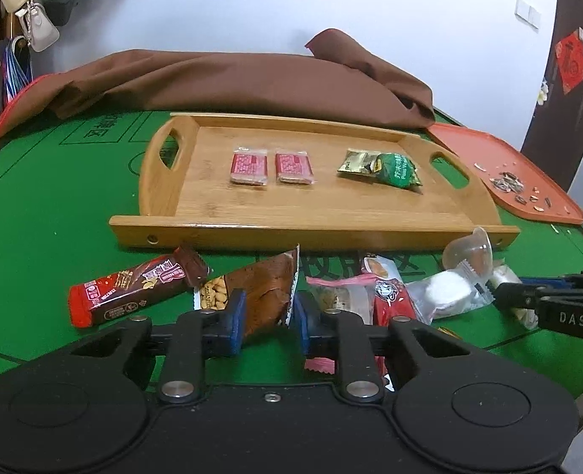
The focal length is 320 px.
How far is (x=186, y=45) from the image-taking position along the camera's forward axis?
2.801ft

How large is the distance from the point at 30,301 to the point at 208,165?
219 millimetres

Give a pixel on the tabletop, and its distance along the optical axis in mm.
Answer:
(20,216), 219 mm

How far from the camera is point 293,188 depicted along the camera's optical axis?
303 mm

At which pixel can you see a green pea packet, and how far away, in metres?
[395,167], 0.334 metres

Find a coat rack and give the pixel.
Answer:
(25, 1)

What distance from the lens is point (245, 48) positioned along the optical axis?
894mm

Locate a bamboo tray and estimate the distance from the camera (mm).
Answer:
(315, 226), 227 mm

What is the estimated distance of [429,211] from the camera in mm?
309

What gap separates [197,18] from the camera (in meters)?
0.801

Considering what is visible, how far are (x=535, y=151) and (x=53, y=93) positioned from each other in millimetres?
1820

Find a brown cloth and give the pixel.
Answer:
(232, 77)

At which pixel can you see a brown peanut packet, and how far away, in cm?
[262, 292], 16.4 cm

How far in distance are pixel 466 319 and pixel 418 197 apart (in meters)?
0.160

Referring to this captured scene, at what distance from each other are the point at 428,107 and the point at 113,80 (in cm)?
61.1

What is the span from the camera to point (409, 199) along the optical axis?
0.321 metres

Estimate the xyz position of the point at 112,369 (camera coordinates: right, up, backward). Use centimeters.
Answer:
(-4.2, -3.2, -6.1)

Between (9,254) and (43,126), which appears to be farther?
(43,126)

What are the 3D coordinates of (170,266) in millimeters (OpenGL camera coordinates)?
(-77, -20, -191)

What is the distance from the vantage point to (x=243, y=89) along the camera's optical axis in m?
0.483

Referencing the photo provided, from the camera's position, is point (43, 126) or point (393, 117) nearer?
point (43, 126)

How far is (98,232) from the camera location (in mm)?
226

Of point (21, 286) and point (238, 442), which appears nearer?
point (238, 442)
